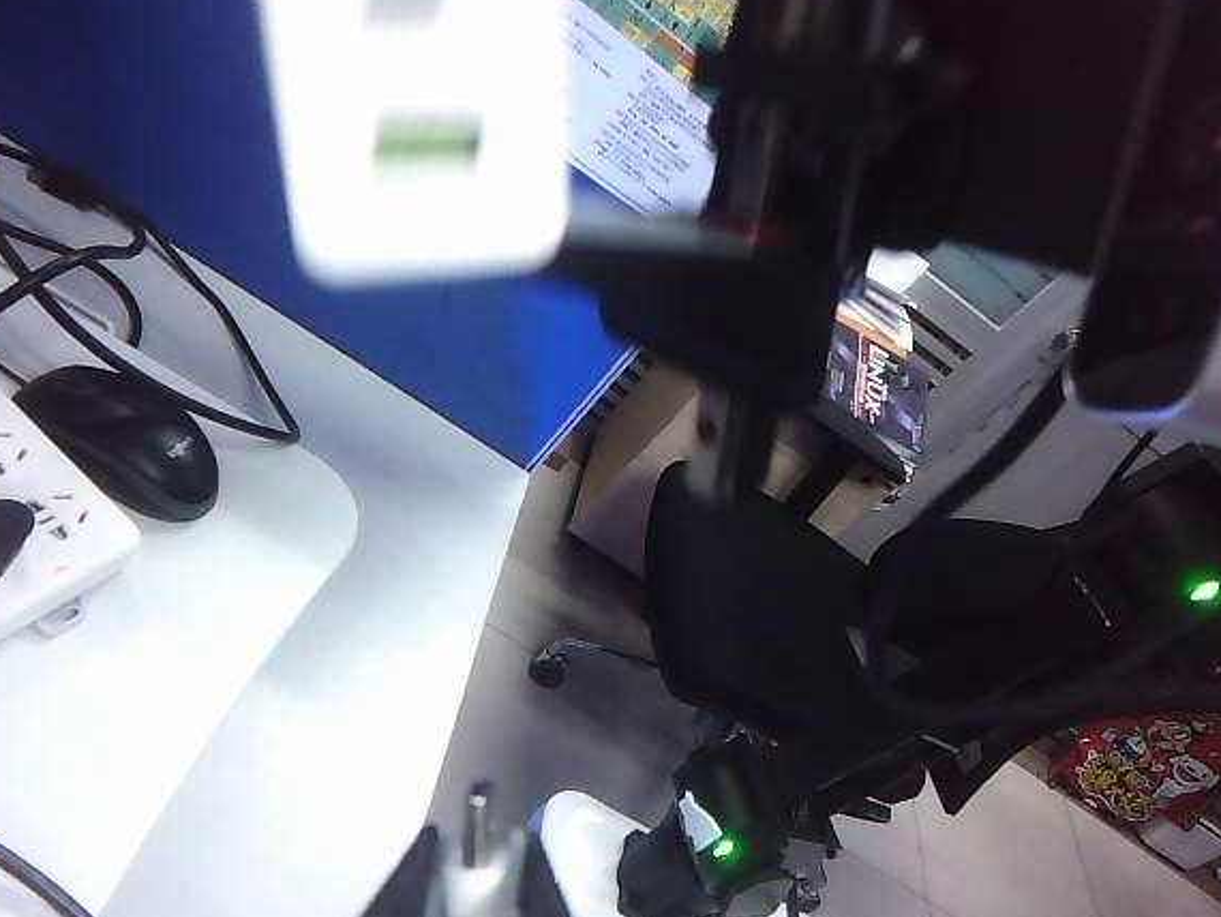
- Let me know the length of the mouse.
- That's around 10.2 centimeters.
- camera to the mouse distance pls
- Roughly 49.6 centimeters.
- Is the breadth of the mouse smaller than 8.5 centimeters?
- yes
